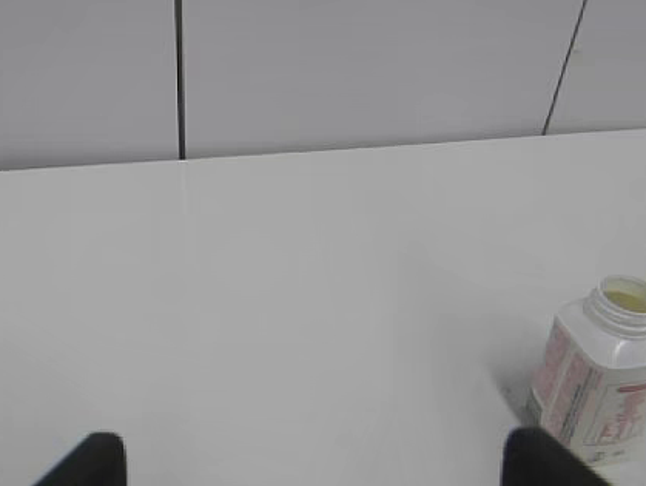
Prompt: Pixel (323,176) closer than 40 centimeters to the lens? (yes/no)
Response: no

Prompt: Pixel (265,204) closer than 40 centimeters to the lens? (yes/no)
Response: no

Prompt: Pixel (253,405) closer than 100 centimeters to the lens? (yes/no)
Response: yes

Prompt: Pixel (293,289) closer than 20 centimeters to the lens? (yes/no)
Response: no

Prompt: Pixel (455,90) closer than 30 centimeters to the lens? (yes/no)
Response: no

